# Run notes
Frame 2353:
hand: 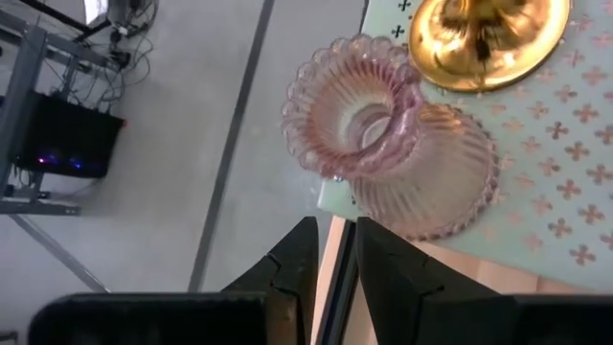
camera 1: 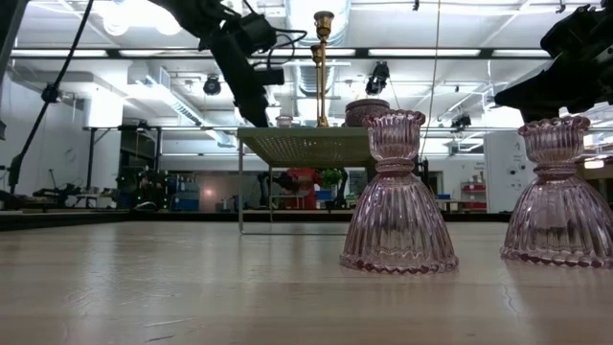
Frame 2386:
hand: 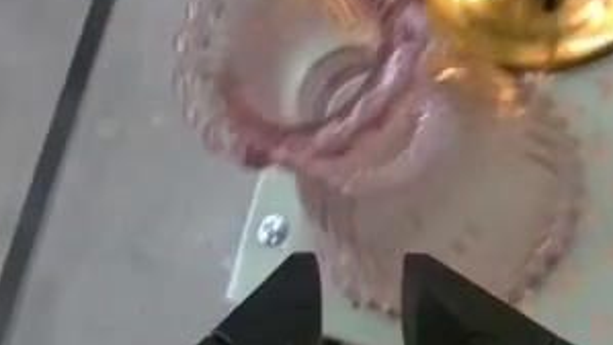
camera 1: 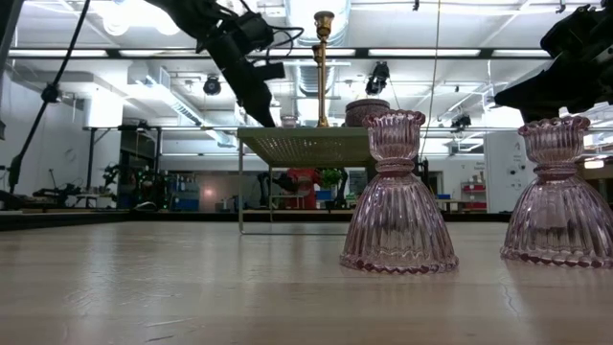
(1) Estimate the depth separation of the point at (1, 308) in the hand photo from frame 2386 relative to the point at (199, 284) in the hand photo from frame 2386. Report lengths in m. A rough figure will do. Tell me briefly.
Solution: Just about 0.21 metres.
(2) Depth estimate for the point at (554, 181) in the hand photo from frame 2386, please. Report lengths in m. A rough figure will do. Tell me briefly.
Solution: Depth: 0.15 metres.
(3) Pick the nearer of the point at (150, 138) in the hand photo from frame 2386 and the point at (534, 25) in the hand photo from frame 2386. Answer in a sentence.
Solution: That would be the point at (534, 25) in the hand photo from frame 2386.
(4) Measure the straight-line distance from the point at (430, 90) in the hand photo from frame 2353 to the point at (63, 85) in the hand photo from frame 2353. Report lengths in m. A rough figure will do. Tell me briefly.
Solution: Just about 3.18 metres.
